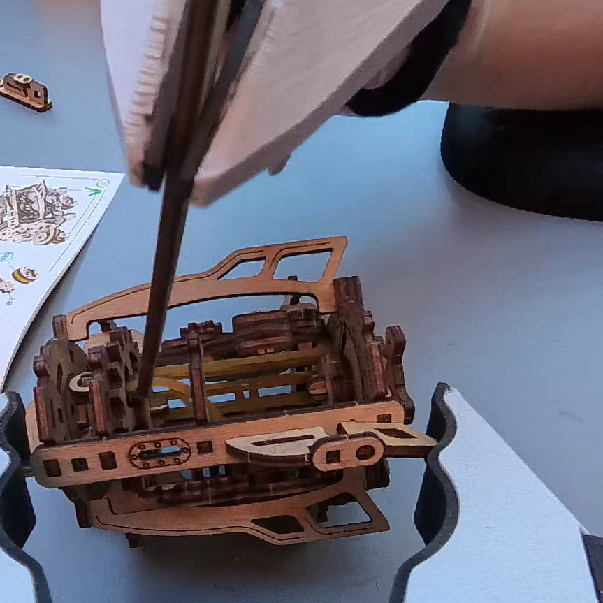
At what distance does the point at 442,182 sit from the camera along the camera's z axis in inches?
11.57

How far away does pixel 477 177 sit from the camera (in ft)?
0.929

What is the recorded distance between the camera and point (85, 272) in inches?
9.93

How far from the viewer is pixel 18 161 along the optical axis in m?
0.315

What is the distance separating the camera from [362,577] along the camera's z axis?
156 millimetres

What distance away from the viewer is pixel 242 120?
7.6 centimetres

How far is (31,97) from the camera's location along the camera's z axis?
13.72 inches

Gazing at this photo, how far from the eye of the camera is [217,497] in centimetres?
12.9

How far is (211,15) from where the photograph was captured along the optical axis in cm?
6.8
